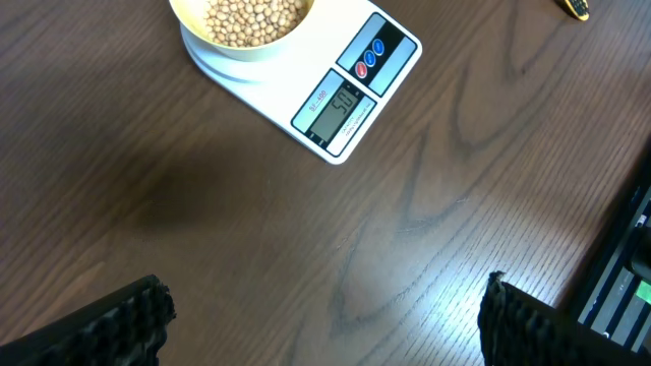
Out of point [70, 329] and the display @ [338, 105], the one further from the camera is the display @ [338, 105].
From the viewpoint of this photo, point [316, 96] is 12 inches away.
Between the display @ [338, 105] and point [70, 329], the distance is 11 inches.
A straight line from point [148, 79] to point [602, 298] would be 19 inches long.
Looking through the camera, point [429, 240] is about 13 inches away.
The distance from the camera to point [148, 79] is 13 inches.
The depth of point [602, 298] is 12 inches.
